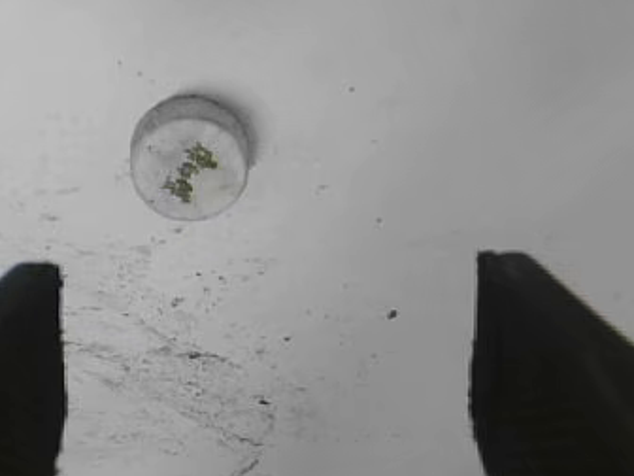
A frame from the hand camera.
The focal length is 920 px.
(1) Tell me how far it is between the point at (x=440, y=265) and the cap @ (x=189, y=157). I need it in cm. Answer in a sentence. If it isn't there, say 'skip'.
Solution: The distance is about 7.7 cm.
